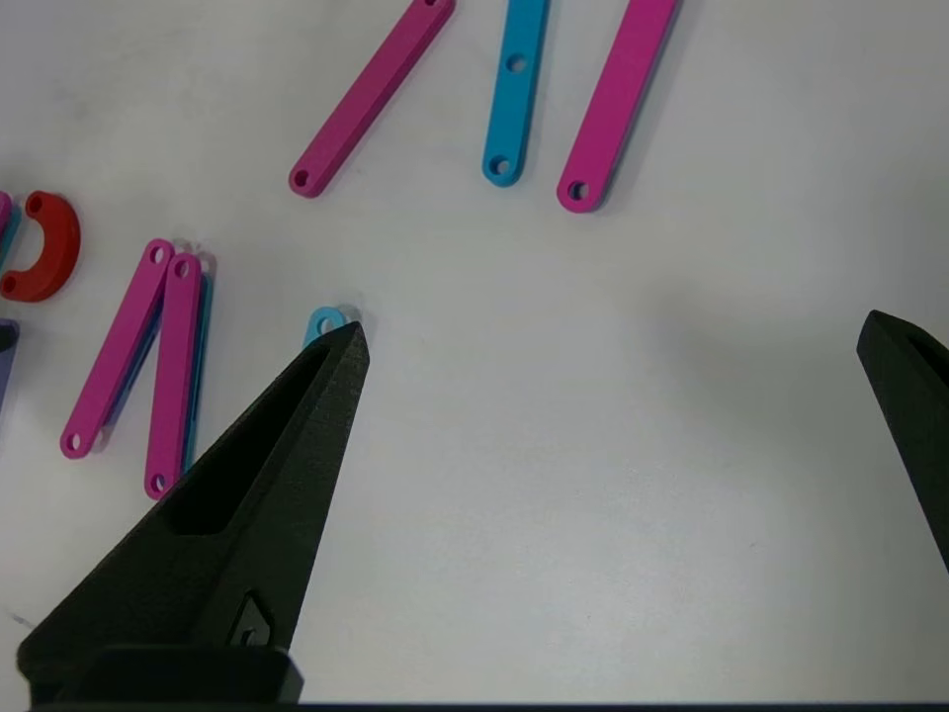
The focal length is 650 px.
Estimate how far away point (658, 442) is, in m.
0.27
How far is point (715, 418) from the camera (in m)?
0.27
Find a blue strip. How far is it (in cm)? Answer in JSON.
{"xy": [513, 107], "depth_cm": 30.1}
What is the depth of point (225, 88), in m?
0.36
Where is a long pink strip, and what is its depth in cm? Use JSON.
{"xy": [139, 303], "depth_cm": 34.7}
